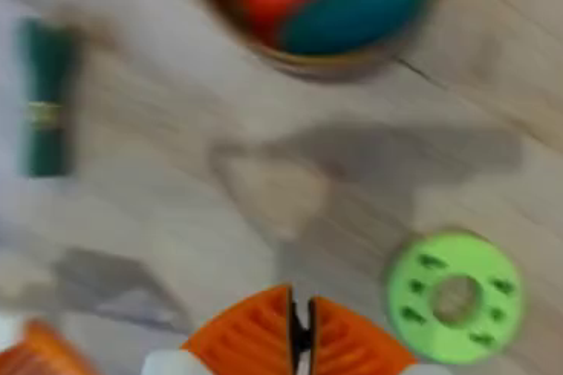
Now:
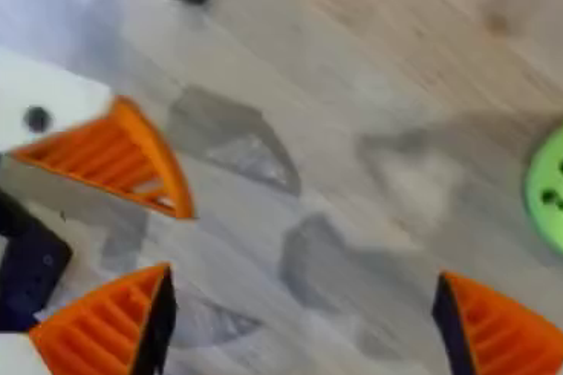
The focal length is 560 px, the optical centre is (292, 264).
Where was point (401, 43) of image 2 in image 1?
[262, 194]
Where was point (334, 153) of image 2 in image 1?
[217, 294]
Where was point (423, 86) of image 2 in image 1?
[286, 228]
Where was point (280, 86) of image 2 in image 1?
[158, 240]
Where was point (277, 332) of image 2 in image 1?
out of view
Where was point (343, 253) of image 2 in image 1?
out of view
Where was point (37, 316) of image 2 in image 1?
out of view
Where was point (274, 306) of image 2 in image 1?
out of view
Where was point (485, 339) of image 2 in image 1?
on the gripper
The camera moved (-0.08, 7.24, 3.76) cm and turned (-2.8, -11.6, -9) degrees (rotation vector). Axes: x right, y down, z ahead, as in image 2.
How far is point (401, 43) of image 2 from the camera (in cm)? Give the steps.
Same point in image 1: (262, 194)
Lens distortion: small
Without the rotation = (262, 194) rotated by (2.8, 11.6, 9) degrees = (390, 170)
Disparity in y = 170 − 43 = 127 px
Pixels from centre = 170 − 264 = -94 px
Depth = (focal length × move down − pixels from centre × move ahead) ÷ disparity = (560 × 7.24 − (-94) × 3.76) ÷ 127 = (4054.4 − (-353.44)) ÷ 127 = 4407.84 ÷ 127 = 34.7 cm
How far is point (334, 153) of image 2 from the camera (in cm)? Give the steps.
Same point in image 1: (217, 294)
Lens distortion: small
Without the rotation = (217, 294) rotated by (2.8, 11.6, 9) degrees = (329, 263)
Disparity in y = 263 − 153 = 110 px
Pixels from centre = 263 − 264 = -1 px
Depth = (focal length × move down − pixels from centre × move ahead) ÷ disparity = (560 × 7.24 − (-1) × 3.76) ÷ 110 = (4054.4 − (-3.76)) ÷ 110 = 4058.16 ÷ 110 = 36.9 cm
